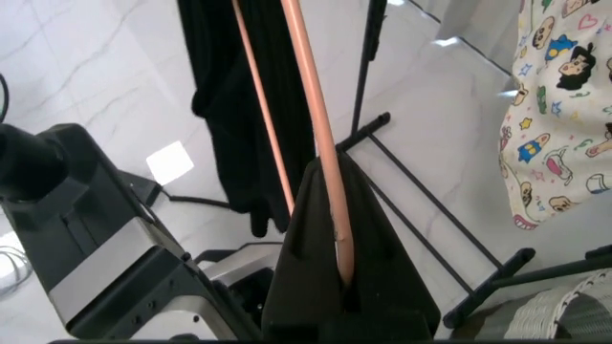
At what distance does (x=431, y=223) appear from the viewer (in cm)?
114.0

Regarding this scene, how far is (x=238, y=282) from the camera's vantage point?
2.834 ft

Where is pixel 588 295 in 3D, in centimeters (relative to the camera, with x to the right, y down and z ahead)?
(69.5, 30.6, 73.4)

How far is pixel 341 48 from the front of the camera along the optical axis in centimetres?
152.3

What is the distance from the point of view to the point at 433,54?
1.452m

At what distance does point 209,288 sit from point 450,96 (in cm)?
132.1

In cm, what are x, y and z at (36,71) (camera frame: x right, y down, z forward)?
(-140.6, -52.4, 162.0)

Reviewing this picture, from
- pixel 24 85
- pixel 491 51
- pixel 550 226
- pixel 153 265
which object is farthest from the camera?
pixel 24 85

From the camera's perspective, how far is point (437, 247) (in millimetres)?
1101

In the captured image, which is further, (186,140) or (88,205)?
(186,140)

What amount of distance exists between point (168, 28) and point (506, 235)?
6.003ft

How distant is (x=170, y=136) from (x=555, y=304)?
1387 mm

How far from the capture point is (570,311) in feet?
2.611

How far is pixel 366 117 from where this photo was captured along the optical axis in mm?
1347

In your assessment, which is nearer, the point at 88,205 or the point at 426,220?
the point at 88,205

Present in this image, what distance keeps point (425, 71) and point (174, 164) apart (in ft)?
3.914

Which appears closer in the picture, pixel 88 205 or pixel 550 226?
pixel 88 205

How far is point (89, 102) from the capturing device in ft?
4.900

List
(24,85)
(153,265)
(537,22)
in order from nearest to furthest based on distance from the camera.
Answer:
(153,265)
(537,22)
(24,85)

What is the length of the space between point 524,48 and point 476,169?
697 mm

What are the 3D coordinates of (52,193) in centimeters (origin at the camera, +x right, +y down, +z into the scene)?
(-34.9, 3.3, 42.6)

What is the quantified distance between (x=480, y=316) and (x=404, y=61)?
3.603 ft

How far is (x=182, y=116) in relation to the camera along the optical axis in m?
1.394
